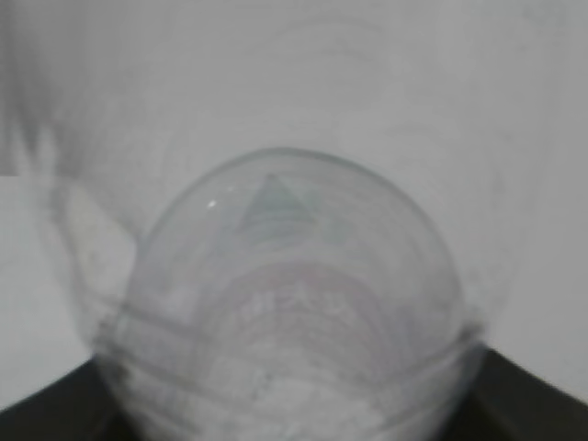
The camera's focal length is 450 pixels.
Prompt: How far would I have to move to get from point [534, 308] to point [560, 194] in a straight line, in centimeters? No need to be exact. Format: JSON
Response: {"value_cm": 8}

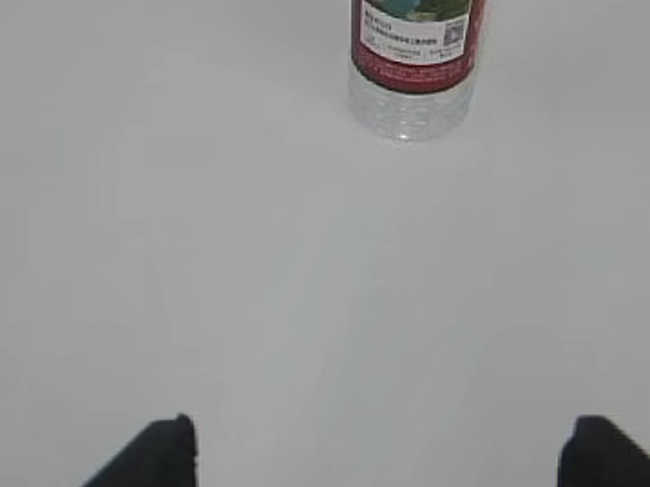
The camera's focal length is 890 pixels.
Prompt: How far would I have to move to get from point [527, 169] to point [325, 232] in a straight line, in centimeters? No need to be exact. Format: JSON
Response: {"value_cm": 11}

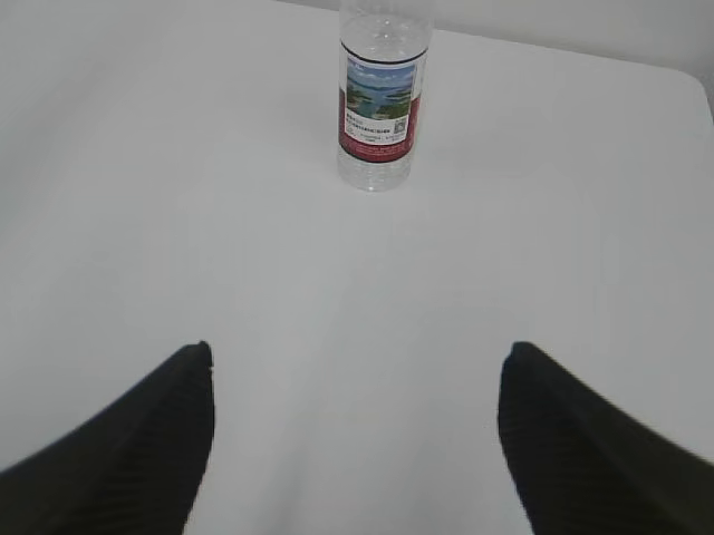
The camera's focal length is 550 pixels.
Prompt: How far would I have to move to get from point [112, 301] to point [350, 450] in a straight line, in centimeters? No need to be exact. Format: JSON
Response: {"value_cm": 19}

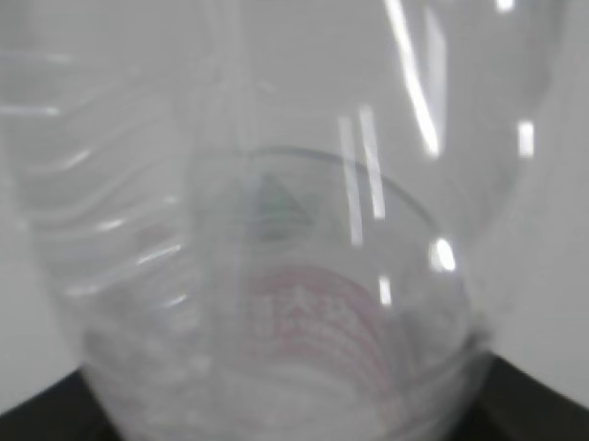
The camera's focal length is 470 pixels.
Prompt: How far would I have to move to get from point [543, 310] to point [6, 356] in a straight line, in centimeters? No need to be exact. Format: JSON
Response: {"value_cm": 43}

